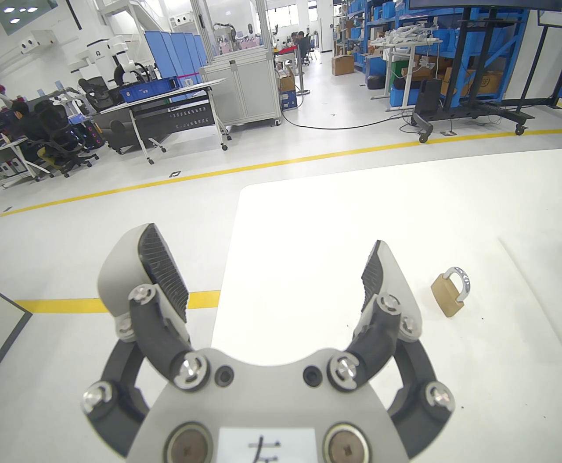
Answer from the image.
Question: Find the padlock. Give the pixel, then the depth in m. It may not be in the frame, in which case answer NOT_FOUND.
Answer: column 449, row 293, 0.24 metres

Question: Give the depth of the spot at column 294, row 263 relative to the camera. Measure in m.
Answer: 0.35 metres

Question: Find the real distance, not the image one, between the spot at column 414, row 270 and the spot at column 314, row 90. Measure in m.
Answer: 5.18 metres

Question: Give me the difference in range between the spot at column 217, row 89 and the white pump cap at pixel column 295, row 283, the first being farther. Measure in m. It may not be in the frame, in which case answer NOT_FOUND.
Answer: NOT_FOUND

